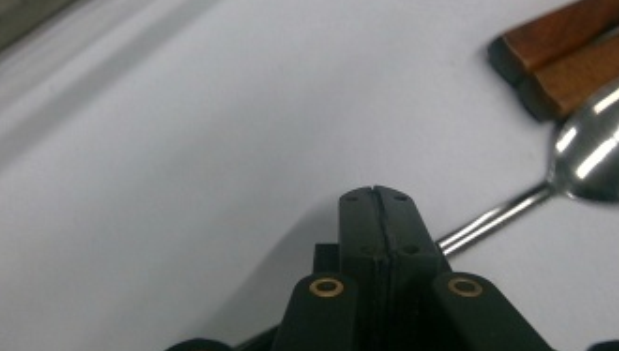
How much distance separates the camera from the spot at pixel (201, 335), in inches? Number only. 4.1
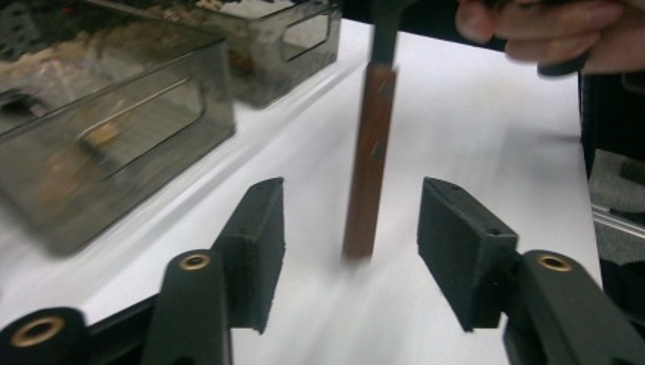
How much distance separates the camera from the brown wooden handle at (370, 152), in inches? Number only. 5.8
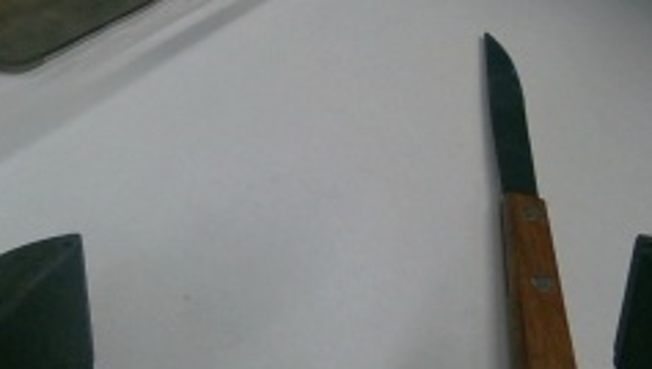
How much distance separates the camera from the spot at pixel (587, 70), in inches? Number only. 10.8
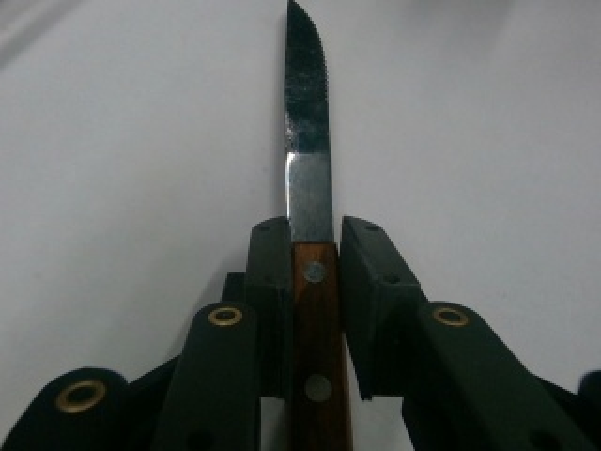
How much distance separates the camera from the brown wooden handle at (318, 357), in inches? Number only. 3.3
